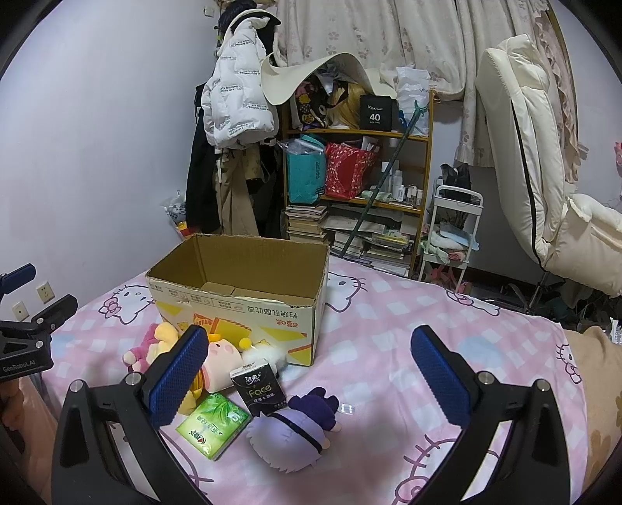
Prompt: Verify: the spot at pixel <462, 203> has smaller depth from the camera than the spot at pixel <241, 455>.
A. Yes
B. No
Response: B.

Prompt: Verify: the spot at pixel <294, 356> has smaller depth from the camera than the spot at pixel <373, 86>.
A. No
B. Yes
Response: B.

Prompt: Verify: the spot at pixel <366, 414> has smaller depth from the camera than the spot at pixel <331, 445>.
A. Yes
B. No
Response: B.

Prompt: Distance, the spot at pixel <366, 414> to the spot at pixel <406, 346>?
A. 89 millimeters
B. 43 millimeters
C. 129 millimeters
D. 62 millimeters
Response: C.

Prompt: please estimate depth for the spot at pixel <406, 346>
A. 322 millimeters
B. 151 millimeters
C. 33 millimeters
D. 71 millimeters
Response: A.

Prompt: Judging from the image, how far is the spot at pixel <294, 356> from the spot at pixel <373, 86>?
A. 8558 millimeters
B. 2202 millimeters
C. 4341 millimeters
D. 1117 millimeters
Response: D.

